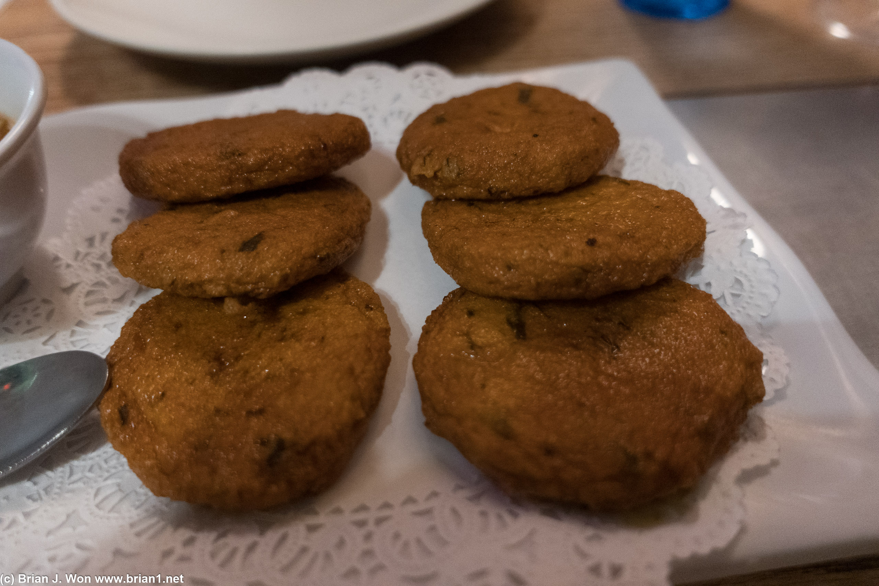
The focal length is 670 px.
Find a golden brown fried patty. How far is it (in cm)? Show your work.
Pixel: (590, 390)
Opposite edges: (418, 385), (761, 395)
Size in pixels = √((761 - 418)² + (395 - 385)²) = 343 px
Real size ≈ 6.3 cm
Distance = focal length · real size / size in pixels = 670 · 6.3 / 343 = 12.3 cm
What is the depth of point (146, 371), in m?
0.133
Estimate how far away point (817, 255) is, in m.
0.168
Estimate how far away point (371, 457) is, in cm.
12.7
